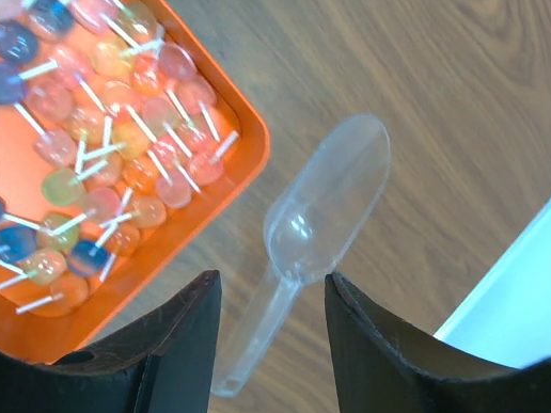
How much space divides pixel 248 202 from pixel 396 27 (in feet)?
0.548

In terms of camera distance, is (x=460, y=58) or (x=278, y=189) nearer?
(x=278, y=189)

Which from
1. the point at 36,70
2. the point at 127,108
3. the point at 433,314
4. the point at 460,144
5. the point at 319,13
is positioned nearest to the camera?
the point at 36,70

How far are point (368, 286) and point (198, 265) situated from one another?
0.507 feet

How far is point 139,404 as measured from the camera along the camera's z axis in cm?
6.2

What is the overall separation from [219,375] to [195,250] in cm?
11.0

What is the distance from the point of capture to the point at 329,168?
31.8cm

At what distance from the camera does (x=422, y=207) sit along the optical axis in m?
0.365

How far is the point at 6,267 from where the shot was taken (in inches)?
9.51

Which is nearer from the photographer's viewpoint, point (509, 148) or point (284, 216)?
point (284, 216)

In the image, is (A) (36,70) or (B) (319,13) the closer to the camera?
(A) (36,70)

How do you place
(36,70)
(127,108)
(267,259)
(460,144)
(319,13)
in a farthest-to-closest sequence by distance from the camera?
(460,144) → (267,259) → (319,13) → (127,108) → (36,70)

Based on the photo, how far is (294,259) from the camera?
0.324 m

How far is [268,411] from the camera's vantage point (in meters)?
0.359

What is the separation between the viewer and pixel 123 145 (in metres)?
0.250

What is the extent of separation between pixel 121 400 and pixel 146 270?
19.0 centimetres

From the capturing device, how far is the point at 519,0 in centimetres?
34.6

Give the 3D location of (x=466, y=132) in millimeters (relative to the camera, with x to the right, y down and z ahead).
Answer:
(163, -63, 361)

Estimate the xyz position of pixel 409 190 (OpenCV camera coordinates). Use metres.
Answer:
(0.112, -0.013, 0.354)

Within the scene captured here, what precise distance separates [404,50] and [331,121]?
0.255ft

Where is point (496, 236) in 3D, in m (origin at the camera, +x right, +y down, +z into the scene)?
(0.217, 0.030, 0.410)

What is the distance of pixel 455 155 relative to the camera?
0.363 meters

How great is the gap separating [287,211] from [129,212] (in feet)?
0.370
